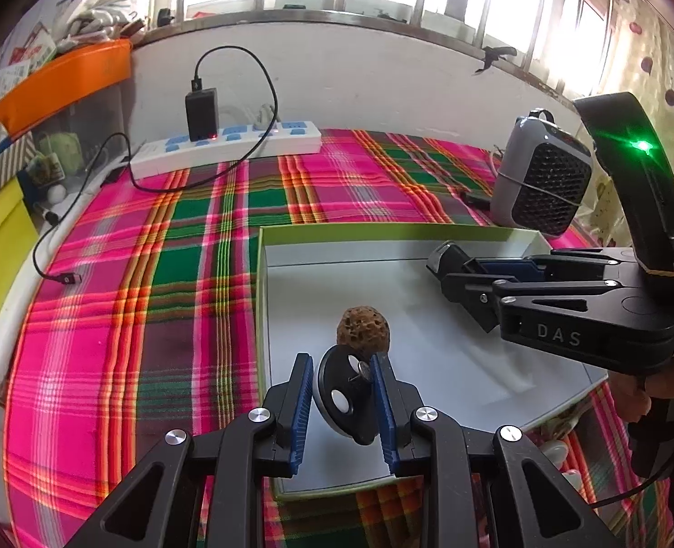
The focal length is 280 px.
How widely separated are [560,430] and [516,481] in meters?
0.124

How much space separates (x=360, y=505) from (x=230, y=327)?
4.76 inches

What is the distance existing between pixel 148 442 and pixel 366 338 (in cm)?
12.9

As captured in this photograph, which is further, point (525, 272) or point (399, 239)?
point (399, 239)

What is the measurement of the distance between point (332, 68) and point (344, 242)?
39.3 centimetres

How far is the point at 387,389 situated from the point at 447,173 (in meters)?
0.348

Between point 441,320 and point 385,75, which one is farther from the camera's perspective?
point 385,75

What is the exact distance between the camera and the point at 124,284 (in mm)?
165

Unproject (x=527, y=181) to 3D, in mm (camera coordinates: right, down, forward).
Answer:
(187, -95, 218)

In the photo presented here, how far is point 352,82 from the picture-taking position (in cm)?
41.2

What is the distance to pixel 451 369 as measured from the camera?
0.150 metres

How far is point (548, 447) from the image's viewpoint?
0.097 meters

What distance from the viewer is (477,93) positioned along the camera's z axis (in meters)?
0.430

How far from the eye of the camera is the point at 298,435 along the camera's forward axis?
72mm

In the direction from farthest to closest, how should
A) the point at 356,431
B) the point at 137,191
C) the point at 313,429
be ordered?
1. the point at 137,191
2. the point at 313,429
3. the point at 356,431

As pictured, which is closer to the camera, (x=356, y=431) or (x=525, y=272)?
(x=356, y=431)

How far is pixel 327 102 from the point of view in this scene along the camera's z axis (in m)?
0.435

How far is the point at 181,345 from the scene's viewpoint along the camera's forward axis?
0.143 meters

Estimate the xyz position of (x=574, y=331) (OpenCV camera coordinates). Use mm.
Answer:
(88, 20, 74)

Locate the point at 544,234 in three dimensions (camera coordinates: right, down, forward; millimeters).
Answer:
(237, -49, 254)

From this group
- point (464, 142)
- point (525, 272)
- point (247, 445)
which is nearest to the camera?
point (247, 445)

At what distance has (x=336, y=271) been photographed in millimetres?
192

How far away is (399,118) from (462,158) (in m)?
0.147
